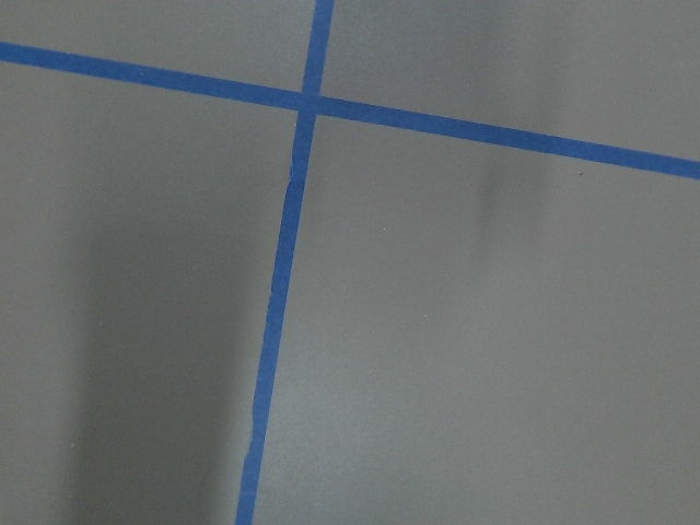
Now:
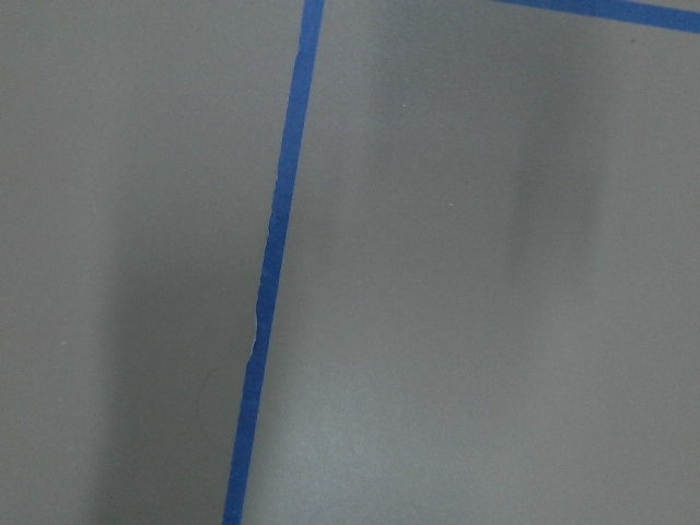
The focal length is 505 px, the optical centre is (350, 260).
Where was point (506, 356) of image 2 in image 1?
[475, 443]
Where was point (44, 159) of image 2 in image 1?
[50, 275]
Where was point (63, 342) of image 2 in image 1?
[71, 443]
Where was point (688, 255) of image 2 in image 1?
[628, 354]
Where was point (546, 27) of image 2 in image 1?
[507, 159]
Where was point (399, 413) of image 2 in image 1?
[382, 497]
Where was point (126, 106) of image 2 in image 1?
[128, 227]
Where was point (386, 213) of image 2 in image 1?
[369, 322]
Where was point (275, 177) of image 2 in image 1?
[268, 291]
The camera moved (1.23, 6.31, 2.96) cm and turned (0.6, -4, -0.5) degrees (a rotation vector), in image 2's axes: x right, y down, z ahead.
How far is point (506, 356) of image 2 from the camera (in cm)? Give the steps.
In image 1: (475, 443)
Lens distortion: small
Without the rotation = (475, 443) rotated by (-0.6, 4, 0.5) degrees = (512, 454)
Shift in y = 454 - 356 = 98 px
Pixels from centre = 454 - 260 = 194 px
Depth = (focal length × move down - pixels from centre × move ahead) / shift = (505 × 6.31 - 194 × 2.96) / 98 = (3186.55 - 574.24) / 98 = 2612.31 / 98 = 26.7 cm
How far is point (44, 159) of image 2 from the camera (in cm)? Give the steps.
In image 1: (50, 275)
Lens distortion: small
Without the rotation = (50, 275) rotated by (-0.6, 4, 0.5) degrees = (96, 277)
Shift in y = 277 - 159 = 118 px
Pixels from centre = 277 - 260 = 17 px
Depth = (focal length × move down - pixels from centre × move ahead) / shift = (505 × 6.31 - 17 × 2.96) / 118 = (3186.55 - 50.32) / 118 = 3136.23 / 118 = 26.6 cm
